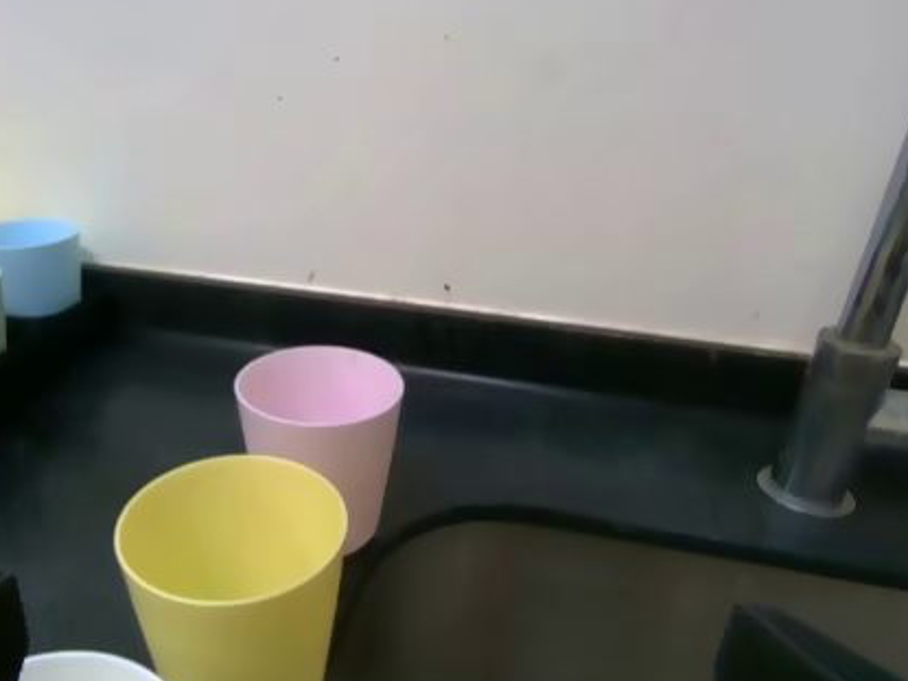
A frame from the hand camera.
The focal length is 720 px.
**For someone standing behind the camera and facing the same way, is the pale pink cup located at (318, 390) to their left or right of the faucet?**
left

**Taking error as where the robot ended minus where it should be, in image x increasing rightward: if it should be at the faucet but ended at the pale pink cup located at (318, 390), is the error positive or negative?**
negative

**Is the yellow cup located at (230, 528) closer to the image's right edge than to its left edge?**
no

